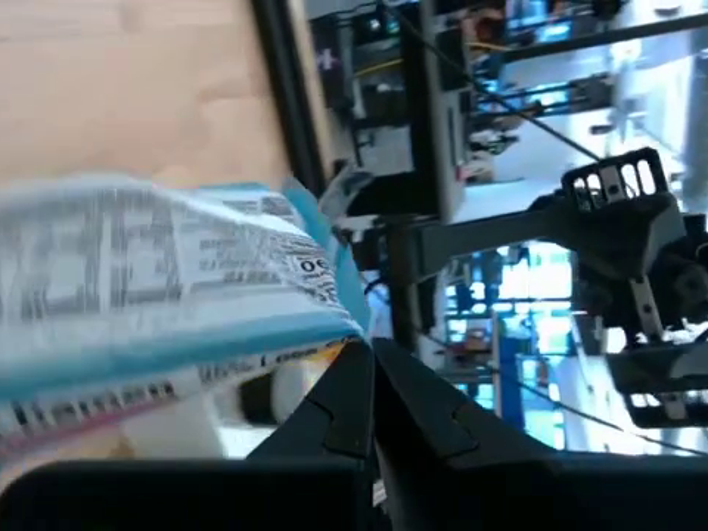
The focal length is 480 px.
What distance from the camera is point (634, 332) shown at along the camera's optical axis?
33.4 centimetres

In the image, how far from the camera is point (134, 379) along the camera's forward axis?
0.087m

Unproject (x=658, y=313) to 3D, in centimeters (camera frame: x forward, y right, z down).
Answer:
(32.8, 20.1, 3.2)

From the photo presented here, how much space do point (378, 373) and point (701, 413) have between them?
33.0cm

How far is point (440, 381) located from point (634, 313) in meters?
0.306

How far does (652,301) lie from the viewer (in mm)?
325

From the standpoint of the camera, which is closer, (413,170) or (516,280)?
(413,170)

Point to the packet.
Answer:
(98, 301)

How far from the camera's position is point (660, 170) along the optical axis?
312mm

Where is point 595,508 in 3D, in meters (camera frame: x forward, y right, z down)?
(0.037, 0.018, 0.018)

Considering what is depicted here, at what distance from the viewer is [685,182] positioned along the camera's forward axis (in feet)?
13.690

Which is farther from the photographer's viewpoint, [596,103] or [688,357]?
[596,103]

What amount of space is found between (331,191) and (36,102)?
43.3 centimetres

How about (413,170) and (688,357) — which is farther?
(413,170)

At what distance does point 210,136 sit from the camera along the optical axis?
41.0cm

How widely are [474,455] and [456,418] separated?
10 mm

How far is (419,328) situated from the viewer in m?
0.998

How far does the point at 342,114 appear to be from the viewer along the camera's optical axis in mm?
3327
